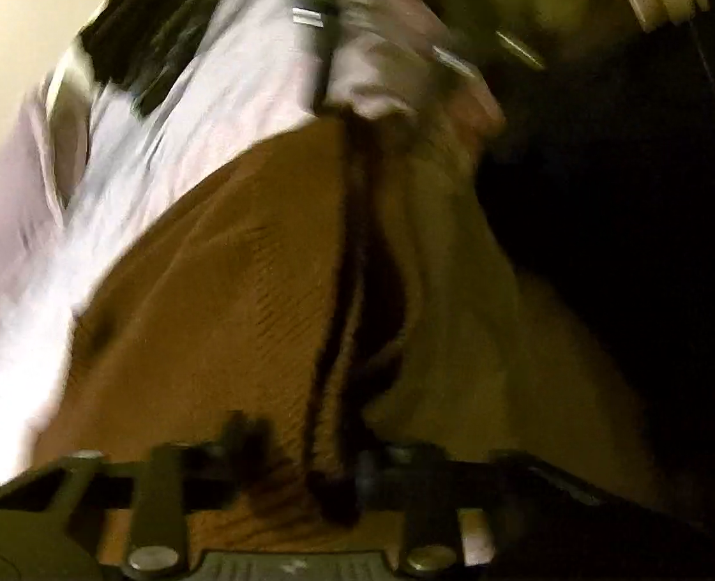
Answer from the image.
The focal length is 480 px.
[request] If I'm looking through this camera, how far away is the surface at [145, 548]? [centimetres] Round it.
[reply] 6 cm
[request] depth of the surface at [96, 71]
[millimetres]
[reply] 641 mm
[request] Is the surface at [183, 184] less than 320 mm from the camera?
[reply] No
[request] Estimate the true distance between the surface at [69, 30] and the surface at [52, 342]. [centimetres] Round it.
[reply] 103 cm
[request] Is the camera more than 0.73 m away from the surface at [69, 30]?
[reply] Yes
